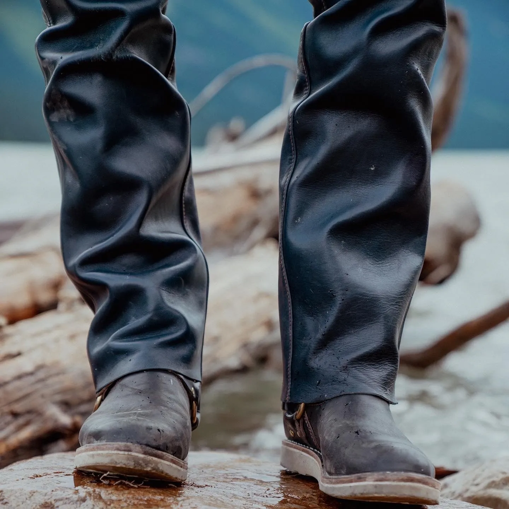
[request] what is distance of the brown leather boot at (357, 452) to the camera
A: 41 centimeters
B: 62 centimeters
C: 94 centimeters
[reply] C
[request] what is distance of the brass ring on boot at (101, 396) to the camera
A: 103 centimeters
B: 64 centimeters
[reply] A
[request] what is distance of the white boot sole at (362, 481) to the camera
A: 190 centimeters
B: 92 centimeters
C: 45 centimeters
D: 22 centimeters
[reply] B
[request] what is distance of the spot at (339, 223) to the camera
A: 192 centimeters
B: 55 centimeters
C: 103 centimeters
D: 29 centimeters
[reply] C
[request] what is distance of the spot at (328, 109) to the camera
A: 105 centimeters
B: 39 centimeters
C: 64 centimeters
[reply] A
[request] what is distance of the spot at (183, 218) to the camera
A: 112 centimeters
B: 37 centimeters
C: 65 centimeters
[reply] A
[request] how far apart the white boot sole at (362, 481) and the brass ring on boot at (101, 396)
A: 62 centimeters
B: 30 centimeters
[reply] B
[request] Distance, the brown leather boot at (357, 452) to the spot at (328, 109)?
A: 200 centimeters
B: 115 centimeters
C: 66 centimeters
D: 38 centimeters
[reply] D
